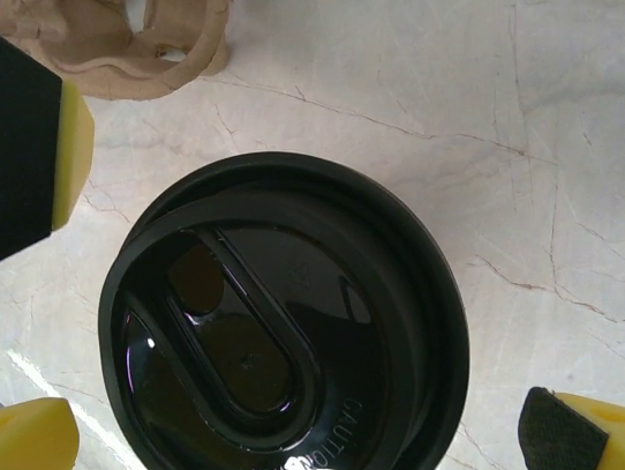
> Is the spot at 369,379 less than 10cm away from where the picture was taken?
yes
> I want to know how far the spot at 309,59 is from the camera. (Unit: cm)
approximately 20.9cm
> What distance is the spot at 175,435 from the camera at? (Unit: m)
approximately 0.100m
